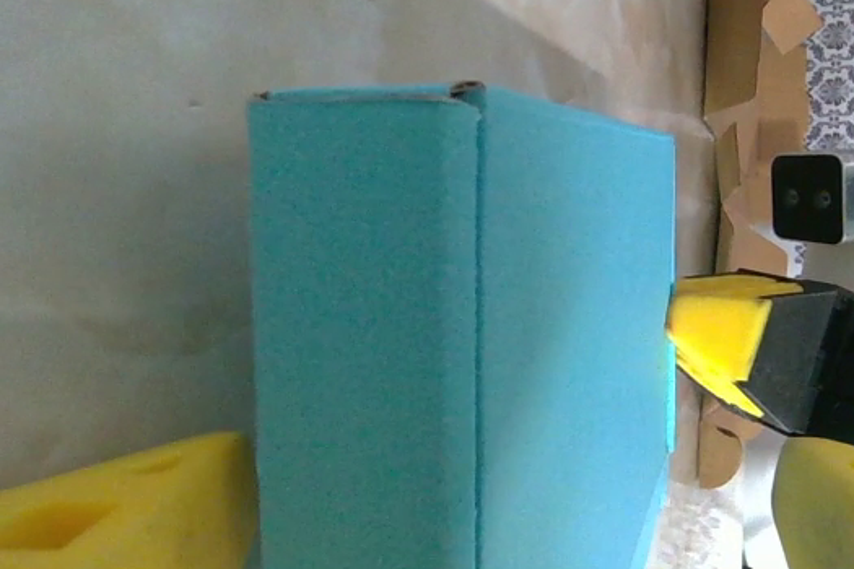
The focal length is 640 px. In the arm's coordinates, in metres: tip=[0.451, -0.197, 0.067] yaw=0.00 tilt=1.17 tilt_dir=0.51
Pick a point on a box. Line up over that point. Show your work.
Box: at (456, 360)
Where the gripper would land: (515, 467)
Error right in the picture ≈ -0.020 m
Error up in the picture ≈ 0.019 m
Picture right, in the arm's axes = (cos(yaw), sin(yaw)) = (cos(0.00), sin(0.00)) = (1.000, 0.000)
Picture up, in the arm's axes = (-sin(yaw), cos(yaw)) = (0.000, 1.000)
Move = error right × picture right + error up × picture up = -0.020 × (1.000, 0.000) + 0.019 × (0.000, 1.000) = (-0.020, 0.019) m
Target = tip + move = (0.451, -0.197) + (-0.020, 0.019) = (0.431, -0.178) m
Distance to move = √((-0.020)² + 0.019²) = 0.028 m
Lined up to begin with (within 0.02 m)? 0.028 ≥ 0.02, so no
